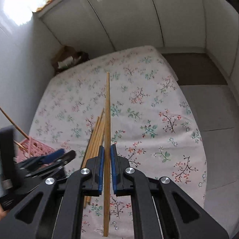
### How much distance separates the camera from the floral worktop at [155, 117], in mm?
254

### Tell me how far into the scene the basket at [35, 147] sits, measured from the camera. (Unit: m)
0.235

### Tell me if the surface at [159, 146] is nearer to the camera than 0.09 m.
no

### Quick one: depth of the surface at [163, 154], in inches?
8.3

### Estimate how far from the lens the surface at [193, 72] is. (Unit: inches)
25.0

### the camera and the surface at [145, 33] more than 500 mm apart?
yes

